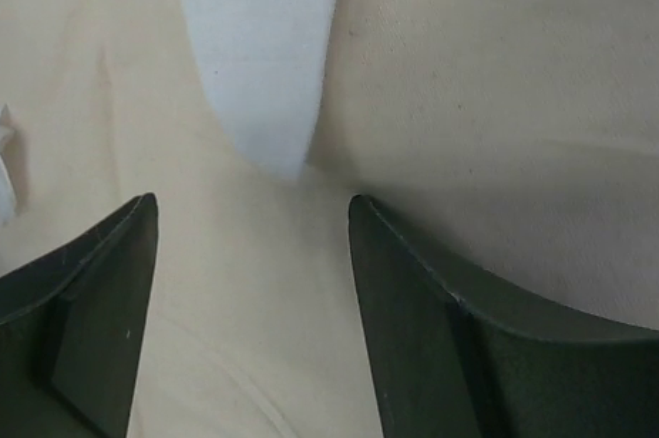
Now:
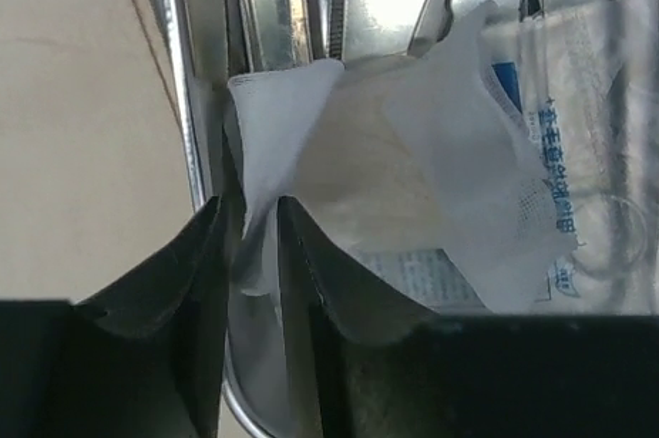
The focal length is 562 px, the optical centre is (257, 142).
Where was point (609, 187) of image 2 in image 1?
out of view
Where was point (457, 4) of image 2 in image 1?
out of view
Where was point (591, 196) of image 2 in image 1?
out of view
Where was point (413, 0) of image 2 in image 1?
out of view
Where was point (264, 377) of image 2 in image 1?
out of view
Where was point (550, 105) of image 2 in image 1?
out of view
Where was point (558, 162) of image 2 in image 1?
out of view
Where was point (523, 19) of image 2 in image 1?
out of view
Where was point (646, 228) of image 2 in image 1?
out of view
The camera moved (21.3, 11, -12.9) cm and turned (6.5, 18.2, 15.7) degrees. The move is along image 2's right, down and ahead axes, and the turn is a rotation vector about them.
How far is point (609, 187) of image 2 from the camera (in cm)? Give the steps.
In image 1: out of view, so can't triangulate
Estimated depth ≈ 17.1 cm
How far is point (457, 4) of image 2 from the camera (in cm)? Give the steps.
In image 1: out of view, so can't triangulate
Estimated depth ≈ 17.7 cm
